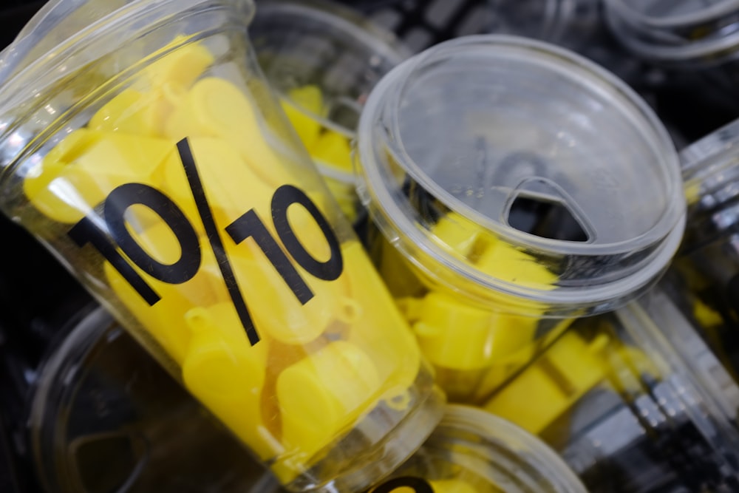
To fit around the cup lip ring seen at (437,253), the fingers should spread 0.10 m.
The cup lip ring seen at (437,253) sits 0.24 m from the camera.
